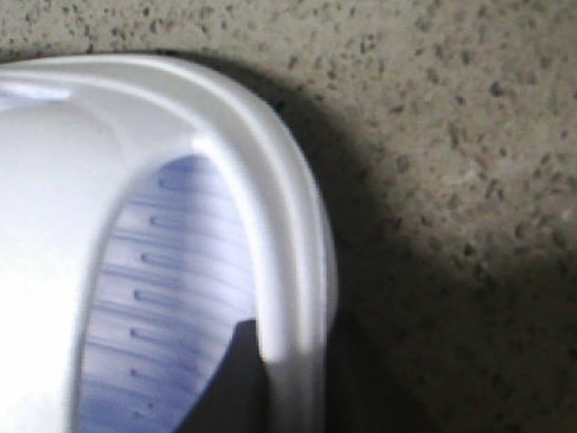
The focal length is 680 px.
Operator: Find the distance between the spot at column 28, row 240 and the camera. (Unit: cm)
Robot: Approx. 11.6cm
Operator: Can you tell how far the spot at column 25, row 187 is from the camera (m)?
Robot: Approx. 0.119m
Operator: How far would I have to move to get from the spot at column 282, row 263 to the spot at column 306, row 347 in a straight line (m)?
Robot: Approx. 0.013m
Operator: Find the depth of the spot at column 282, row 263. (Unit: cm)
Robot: Approx. 10.1cm
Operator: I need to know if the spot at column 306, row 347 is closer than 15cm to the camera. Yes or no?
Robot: Yes
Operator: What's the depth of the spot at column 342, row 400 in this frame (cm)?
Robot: Approx. 8.9cm
